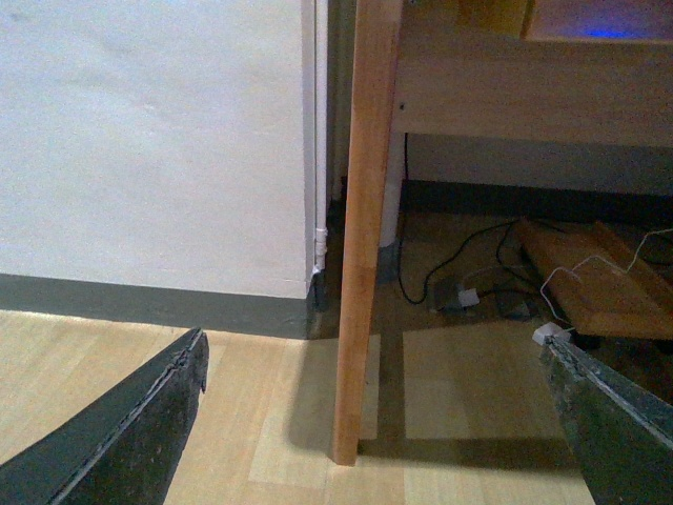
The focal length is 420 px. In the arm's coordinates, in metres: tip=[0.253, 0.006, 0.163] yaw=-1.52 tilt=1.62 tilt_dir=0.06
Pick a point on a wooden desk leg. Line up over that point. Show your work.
Wooden desk leg: pixel (363, 230)
Spot straight below the gripper: below the image
Error right in the image: about 0.024 m
Error up in the image: about 0.341 m
Image right, in the arm's axes = (cos(yaw), sin(yaw)) = (cos(-1.52), sin(-1.52)) = (0.051, -0.999)
Image up, in the arm's axes = (-sin(yaw), cos(yaw)) = (0.999, 0.051)
Move = error right * image right + error up * image up = 0.024 * (0.051, -0.999) + 0.341 * (0.999, 0.051) = (0.342, -0.007) m
New position = tip + move = (0.253, 0.006) + (0.342, -0.007) = (0.595, -0.001) m
Length of the move = sqrt(0.342^2 + (-0.007)^2) = 0.342 m
Lined up already (within 0.02 m)? 0.342 >= 0.02, so no
